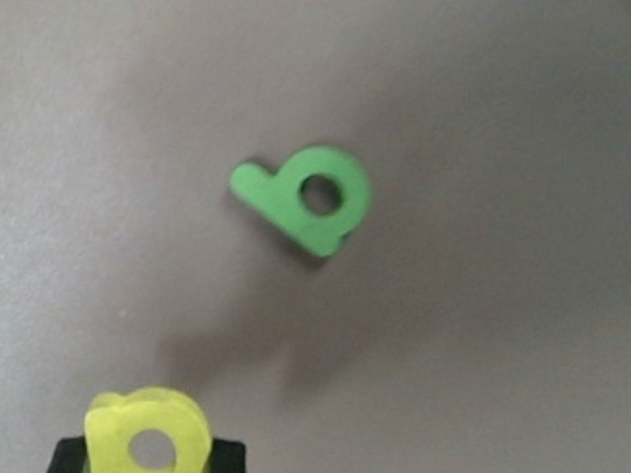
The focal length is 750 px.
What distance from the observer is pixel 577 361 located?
212 millimetres

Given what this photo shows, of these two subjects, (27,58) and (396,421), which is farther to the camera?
(396,421)

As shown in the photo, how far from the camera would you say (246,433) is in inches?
8.00

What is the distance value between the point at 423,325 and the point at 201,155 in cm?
7.4

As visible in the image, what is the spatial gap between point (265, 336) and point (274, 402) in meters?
0.018

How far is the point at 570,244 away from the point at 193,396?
0.351 ft

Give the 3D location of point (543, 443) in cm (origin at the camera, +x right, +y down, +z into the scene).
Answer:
(6.0, 5.6, 21.4)

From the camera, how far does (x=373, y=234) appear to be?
200mm

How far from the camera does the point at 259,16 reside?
188mm

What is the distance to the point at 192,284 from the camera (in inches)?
7.71

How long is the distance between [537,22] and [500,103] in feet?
0.072

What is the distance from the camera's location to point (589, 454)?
21.6 cm

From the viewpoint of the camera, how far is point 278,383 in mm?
202

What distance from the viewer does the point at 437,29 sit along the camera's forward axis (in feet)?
0.638

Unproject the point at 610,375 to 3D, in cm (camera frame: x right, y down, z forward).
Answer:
(7.8, 3.7, 21.3)

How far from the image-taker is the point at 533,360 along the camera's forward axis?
0.210 metres

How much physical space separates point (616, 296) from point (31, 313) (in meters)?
0.155

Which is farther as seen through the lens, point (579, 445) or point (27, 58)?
point (579, 445)

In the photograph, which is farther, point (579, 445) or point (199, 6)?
point (579, 445)

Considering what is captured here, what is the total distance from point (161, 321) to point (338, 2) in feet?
0.310

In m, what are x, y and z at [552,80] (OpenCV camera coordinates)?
(0.060, -0.040, 0.200)
